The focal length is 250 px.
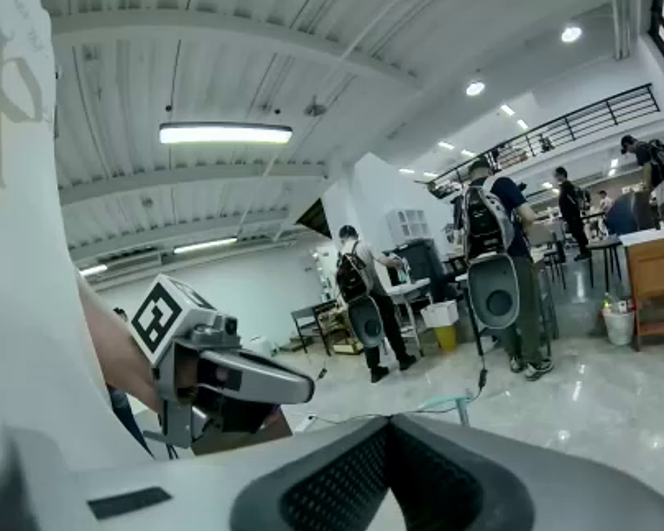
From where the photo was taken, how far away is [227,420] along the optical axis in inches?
9.33

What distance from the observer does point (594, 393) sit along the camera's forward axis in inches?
29.51

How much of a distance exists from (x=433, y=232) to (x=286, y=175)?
10.434 feet

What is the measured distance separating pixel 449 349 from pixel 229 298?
401.4 cm

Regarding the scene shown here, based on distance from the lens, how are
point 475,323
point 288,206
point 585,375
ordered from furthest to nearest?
point 288,206
point 475,323
point 585,375

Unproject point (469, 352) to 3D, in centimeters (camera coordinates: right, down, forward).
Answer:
(126.3, 81.6, 199.6)

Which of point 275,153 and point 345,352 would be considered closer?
point 275,153

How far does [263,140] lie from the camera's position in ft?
7.35

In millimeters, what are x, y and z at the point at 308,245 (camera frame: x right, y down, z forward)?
(-523, -429, 5555)

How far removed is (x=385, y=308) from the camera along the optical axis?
2.26 metres

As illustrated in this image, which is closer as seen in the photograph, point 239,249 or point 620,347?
point 620,347

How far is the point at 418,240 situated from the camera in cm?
319.6

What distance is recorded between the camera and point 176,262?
4433 millimetres

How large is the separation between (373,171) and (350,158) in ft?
4.54

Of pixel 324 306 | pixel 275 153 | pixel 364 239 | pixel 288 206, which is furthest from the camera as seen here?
pixel 288 206

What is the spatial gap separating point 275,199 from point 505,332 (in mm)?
3914

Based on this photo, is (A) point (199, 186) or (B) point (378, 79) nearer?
(B) point (378, 79)

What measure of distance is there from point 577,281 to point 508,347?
4.698 feet

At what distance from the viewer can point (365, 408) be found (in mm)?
1745

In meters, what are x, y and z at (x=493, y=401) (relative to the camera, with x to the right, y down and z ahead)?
(0.957, 0.835, 1.164)

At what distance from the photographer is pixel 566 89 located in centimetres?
382.9

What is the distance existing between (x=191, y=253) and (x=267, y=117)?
3172mm

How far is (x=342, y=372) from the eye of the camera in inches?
107.41
